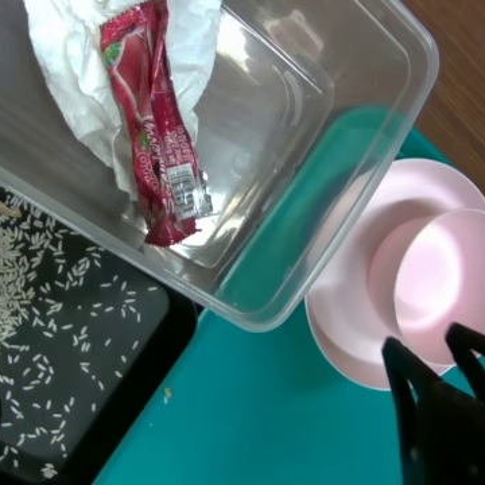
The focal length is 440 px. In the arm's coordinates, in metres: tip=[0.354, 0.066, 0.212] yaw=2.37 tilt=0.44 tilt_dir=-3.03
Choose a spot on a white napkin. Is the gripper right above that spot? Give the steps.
White napkin: at (66, 20)
Where the gripper would land: (118, 257)
Gap right in the picture ≈ -0.030 m
Gap up in the picture ≈ 0.137 m
Picture right, in the arm's axes = (cos(yaw), sin(yaw)) = (cos(2.37), sin(2.37)) = (-0.717, 0.697)
Picture up, in the arm's axes = (-sin(yaw), cos(yaw)) = (-0.697, -0.717)
Move = gap right · picture right + gap up · picture up = -0.030 · (-0.717, 0.697) + 0.137 · (-0.697, -0.717) = (-0.074, -0.119) m
Target = tip + move = (0.354, 0.066) + (-0.074, -0.119) = (0.280, -0.053) m
Length of the move = √((-0.074)² + (-0.119)²) = 0.140 m
Lined up (within 0.02 m)? 0.140 ≥ 0.02, so no
